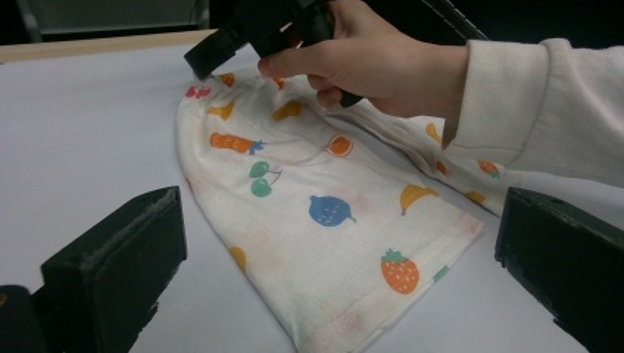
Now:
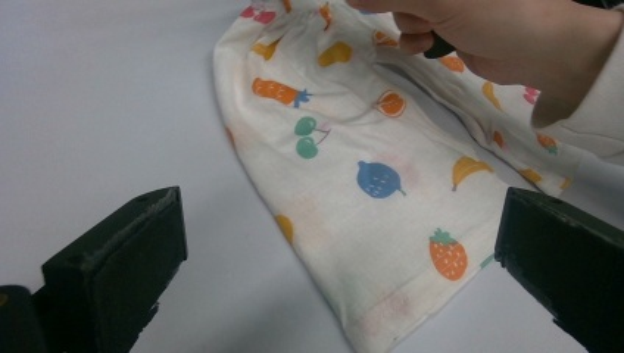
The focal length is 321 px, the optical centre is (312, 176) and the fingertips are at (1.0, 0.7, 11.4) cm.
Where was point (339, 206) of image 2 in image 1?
[291, 236]
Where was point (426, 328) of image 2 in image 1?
[381, 342]
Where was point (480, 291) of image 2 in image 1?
[435, 303]
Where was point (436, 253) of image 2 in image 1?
[388, 271]
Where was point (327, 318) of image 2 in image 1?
[279, 338]
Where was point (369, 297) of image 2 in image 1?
[322, 315]
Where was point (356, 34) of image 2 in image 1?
[306, 93]
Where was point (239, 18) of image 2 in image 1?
[185, 96]
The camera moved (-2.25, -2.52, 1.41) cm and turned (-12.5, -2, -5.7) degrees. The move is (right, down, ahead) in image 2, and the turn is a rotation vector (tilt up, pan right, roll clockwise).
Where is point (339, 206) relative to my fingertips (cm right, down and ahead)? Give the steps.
Same point in image 1: (291, 236)
Lens distortion: small
Without the rotation = (291, 236) rotated by (12.5, 2, 5.7) degrees = (300, 164)
Parallax in y = 164 - 206 = -42 px
Pixels from centre = 164 - 176 = -12 px
Depth = (focal length * move down - pixels from centre * move ahead) / parallax = (321 * (-2.52) - (-12) * 1.41) / (-42) = (-808.92 - (-16.92)) / (-42) = -792 / (-42) = 18.9 cm
Right of the camera = (x - centre x) * depth / focal length = (339 - 312) * 18.9 / 321 = 1.6 cm
Down from the camera = (y - centre y) * depth / focal length = (206 - 176) * 18.9 / 321 = 1.8 cm
Offset = (right, down, depth) - fingertips = (1.6, 1.8, 18.9) - (1.0, 0.7, 11.4) = (0.6, 1.1, 7.5) cm
Would the fingertips close on that exact spot? no
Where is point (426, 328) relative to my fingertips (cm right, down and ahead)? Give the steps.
Same point in image 1: (381, 342)
Lens distortion: small
Without the rotation = (381, 342) rotated by (12.5, 2, 5.7) degrees = (374, 268)
Parallax in y = 268 - 328 = -60 px
Pixels from centre = 268 - 176 = 92 px
Depth = (focal length * move down - pixels from centre * move ahead) / parallax = (321 * (-2.52) - 92 * 1.41) / (-60) = (-808.92 - 129.72) / (-60) = -938.64 / (-60) = 15.6 cm
Right of the camera = (x - centre x) * depth / focal length = (426 - 312) * 15.6 / 321 = 5.5 cm
Down from the camera = (y - centre y) * depth / focal length = (328 - 176) * 15.6 / 321 = 7.4 cm
Offset = (right, down, depth) - fingertips = (5.5, 7.4, 15.6) - (1.0, 0.7, 11.4) = (4.5, 6.7, 4.2) cm
Would the fingertips close on that exact spot? no
